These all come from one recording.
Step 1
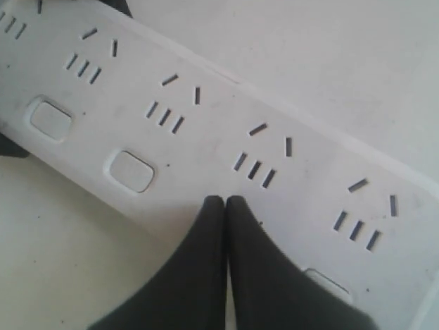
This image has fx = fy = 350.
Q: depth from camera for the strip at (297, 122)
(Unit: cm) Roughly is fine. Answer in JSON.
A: {"value_cm": 13}
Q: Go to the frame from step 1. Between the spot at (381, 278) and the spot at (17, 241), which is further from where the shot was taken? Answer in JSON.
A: {"value": "spot at (17, 241)"}
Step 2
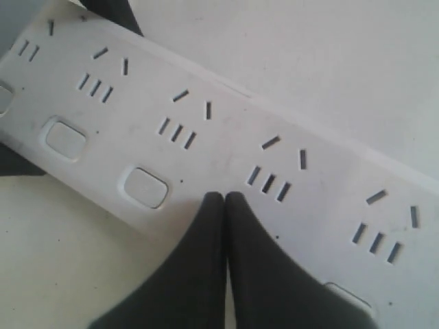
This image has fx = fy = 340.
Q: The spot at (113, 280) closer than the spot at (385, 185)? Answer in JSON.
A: {"value": false}
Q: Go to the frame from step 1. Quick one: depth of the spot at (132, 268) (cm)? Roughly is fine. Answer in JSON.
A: {"value_cm": 15}
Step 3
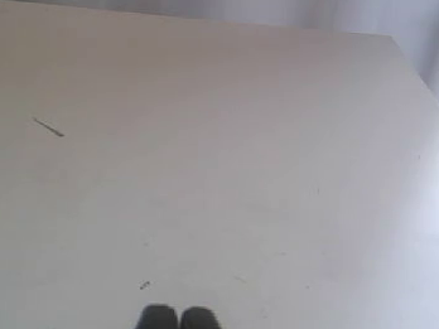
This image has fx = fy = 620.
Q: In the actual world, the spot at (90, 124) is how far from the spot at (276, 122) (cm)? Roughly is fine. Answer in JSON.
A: {"value_cm": 14}
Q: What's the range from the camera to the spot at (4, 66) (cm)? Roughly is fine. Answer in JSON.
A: {"value_cm": 50}
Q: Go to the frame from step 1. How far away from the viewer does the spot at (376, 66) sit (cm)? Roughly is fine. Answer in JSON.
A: {"value_cm": 16}
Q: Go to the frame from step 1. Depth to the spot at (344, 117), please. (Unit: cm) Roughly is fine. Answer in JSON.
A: {"value_cm": 16}
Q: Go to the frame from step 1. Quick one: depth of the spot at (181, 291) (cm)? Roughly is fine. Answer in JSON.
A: {"value_cm": 7}
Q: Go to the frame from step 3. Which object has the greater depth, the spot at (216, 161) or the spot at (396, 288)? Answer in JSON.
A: {"value": "spot at (216, 161)"}
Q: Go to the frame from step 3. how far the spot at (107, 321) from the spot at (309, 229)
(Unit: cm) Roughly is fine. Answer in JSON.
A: {"value_cm": 14}
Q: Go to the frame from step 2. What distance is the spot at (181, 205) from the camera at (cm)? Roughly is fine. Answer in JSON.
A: {"value_cm": 12}
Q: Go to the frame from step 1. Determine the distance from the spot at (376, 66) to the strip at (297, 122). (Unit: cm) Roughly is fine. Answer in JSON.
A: {"value_cm": 6}
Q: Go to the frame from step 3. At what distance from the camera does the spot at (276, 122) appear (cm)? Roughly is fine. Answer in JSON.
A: {"value_cm": 48}
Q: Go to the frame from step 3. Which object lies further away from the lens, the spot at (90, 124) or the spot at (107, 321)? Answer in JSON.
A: {"value": "spot at (90, 124)"}
